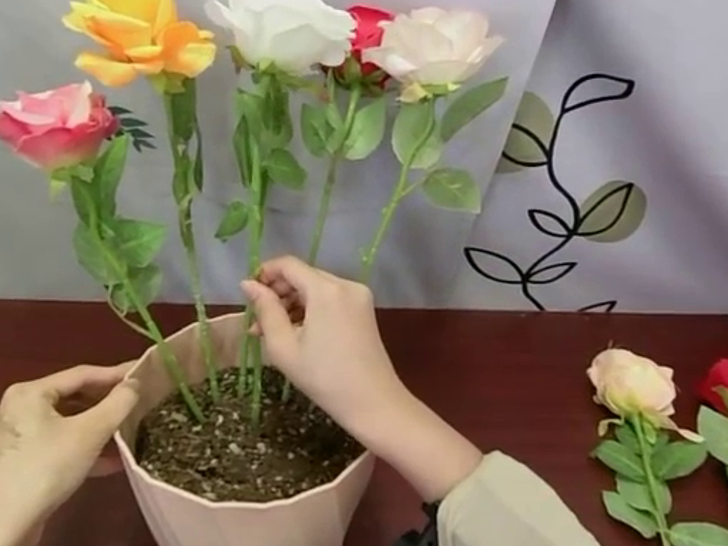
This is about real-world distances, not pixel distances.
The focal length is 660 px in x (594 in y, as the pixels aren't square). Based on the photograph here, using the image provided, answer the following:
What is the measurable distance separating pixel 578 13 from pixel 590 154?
0.16m

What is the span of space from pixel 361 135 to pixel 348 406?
21.1 centimetres

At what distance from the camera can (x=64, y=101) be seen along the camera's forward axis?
355 millimetres

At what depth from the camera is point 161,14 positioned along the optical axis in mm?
365

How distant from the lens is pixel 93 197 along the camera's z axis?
39.3 cm

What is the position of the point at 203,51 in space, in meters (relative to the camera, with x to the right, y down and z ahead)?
(-0.103, -0.158, 0.401)

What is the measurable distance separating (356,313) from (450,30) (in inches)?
7.92

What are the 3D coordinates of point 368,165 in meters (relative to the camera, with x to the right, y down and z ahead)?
(0.005, -0.115, 0.629)

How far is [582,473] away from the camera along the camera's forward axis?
1.902 feet

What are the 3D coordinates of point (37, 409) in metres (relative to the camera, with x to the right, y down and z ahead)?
(-0.183, 0.084, 0.369)

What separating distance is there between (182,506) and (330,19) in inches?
12.12

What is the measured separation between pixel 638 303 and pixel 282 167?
1.629ft

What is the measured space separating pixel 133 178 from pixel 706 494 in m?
0.58

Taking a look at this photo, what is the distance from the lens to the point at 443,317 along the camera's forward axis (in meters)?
0.75

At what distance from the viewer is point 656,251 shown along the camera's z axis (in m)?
0.69

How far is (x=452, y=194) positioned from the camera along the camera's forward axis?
18.05 inches

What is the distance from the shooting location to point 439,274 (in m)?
0.72

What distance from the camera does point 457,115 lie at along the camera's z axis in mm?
422
